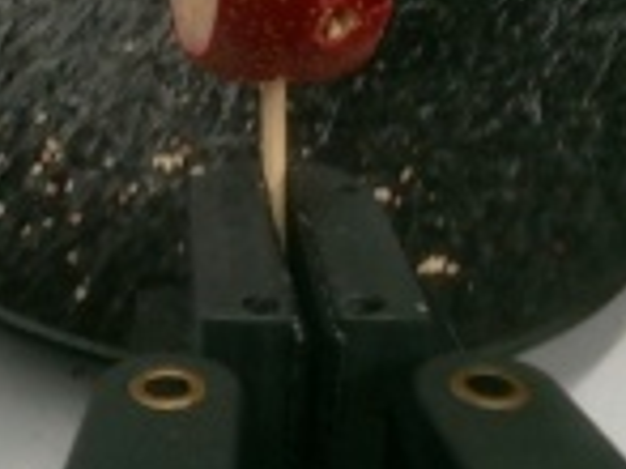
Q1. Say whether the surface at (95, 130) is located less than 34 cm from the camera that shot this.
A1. Yes

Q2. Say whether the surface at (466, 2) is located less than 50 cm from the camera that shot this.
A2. Yes

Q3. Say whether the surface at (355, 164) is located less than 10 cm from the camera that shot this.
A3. No

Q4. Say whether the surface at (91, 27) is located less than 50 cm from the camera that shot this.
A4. Yes

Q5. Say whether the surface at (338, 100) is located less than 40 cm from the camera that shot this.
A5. Yes

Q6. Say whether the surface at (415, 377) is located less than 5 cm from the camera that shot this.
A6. No

